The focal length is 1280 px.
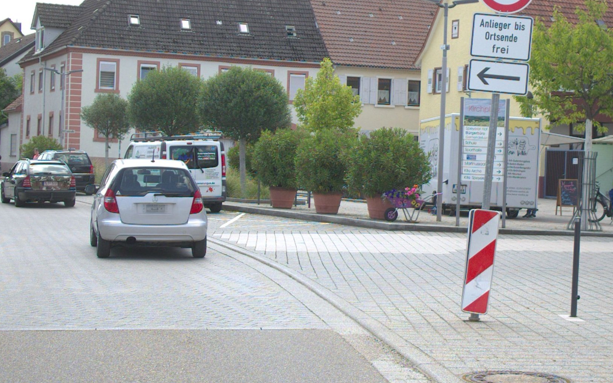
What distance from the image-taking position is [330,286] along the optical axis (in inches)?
633

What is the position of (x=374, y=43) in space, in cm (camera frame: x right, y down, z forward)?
(400, -863, 7524)

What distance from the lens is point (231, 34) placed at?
238ft

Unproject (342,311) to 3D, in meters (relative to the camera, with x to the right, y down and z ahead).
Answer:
(0.39, 1.26, 13.51)

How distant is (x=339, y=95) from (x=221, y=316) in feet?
156

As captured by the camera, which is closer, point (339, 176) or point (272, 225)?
point (272, 225)

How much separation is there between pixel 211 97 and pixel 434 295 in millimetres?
27174

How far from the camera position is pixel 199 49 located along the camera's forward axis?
7098 centimetres

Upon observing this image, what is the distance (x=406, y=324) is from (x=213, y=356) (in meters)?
2.79

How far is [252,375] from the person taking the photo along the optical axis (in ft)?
30.1

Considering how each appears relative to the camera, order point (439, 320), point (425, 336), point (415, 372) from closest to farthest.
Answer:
point (415, 372) → point (425, 336) → point (439, 320)

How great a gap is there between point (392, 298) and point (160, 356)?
518cm

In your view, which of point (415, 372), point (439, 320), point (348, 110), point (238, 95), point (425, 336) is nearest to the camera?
point (415, 372)

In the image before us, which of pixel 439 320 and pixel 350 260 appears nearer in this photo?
pixel 439 320

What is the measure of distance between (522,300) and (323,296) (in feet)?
7.62

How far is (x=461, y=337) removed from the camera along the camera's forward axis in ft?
37.5

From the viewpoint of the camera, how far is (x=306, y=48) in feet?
241

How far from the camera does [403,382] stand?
9108 millimetres

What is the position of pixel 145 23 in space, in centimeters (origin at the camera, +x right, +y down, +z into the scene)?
(-897, -931, 7132)

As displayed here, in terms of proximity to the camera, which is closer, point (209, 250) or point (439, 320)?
point (439, 320)

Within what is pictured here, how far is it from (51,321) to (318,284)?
4583mm

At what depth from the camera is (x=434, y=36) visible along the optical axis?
254ft

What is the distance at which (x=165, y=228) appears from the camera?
19826mm
